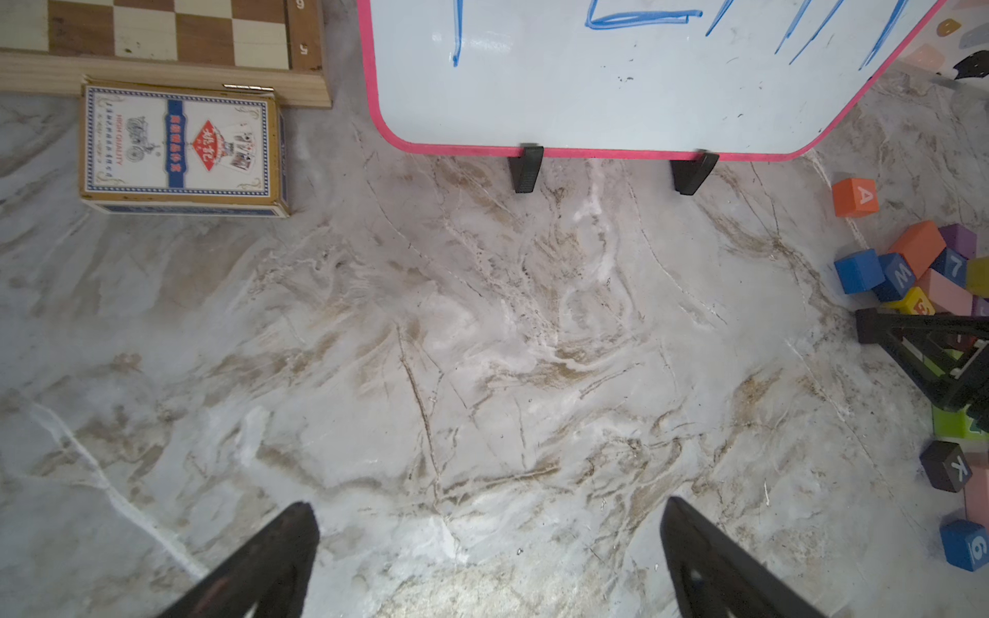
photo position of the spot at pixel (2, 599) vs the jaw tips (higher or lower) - Lower
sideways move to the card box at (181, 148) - 16.1 cm left
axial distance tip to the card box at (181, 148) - 13.8 cm
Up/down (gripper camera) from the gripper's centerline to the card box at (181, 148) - Up
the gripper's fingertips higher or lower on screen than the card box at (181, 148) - Lower
